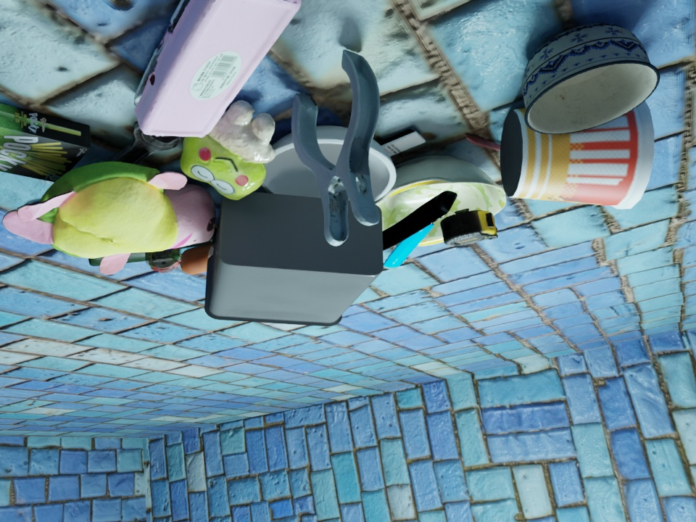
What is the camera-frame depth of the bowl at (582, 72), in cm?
61.6
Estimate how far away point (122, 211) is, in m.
0.670
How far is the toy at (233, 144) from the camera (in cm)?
67.1
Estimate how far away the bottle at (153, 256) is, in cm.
87.1
